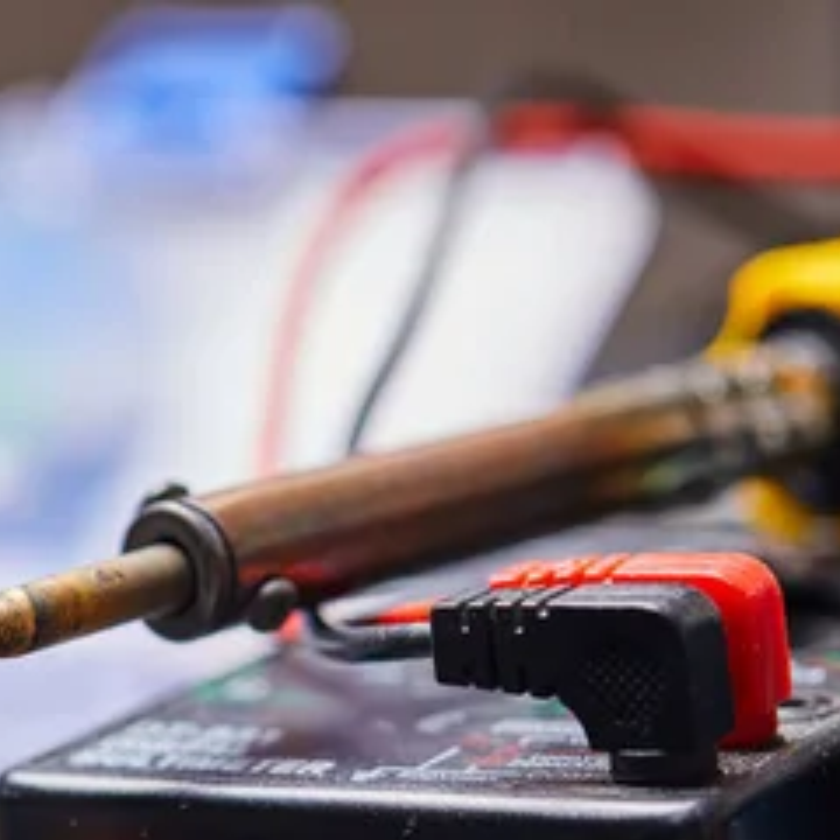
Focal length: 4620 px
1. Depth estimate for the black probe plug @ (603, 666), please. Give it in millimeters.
393
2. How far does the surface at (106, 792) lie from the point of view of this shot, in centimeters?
41.2
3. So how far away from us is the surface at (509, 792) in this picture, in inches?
15.5
